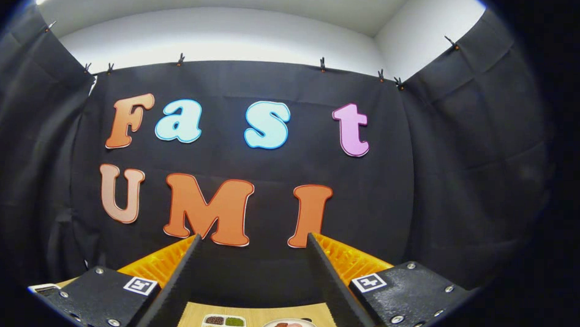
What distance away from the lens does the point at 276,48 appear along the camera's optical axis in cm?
152.4

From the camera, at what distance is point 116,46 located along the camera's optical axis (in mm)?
1081

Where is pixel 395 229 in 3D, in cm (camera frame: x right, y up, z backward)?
(46.9, -32.4, -74.6)

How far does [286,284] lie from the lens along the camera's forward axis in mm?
678

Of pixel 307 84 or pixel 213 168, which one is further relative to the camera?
pixel 307 84

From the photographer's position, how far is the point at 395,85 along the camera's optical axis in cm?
93.9

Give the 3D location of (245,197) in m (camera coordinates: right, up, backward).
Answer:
(-0.160, -0.143, -0.712)

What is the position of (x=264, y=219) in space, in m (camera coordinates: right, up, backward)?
(-0.087, -0.240, -0.713)

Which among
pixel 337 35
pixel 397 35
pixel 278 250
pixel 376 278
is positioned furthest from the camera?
pixel 337 35

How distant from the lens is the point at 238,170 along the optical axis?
736 mm

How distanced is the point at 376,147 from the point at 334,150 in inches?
8.46

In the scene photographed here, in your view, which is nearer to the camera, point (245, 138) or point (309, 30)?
point (245, 138)

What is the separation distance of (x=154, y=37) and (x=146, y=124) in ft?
4.58

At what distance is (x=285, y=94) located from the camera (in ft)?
2.76

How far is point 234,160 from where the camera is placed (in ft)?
2.43

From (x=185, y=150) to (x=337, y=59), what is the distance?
67.15 inches

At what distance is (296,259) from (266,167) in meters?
0.43

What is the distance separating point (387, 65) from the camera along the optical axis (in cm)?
182.8

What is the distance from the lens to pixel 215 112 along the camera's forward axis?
2.548 feet

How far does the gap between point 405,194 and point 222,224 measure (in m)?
0.78

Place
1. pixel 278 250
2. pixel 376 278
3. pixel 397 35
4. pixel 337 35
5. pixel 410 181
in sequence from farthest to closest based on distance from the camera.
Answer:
pixel 337 35
pixel 397 35
pixel 410 181
pixel 278 250
pixel 376 278

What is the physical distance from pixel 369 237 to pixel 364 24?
8.425ft
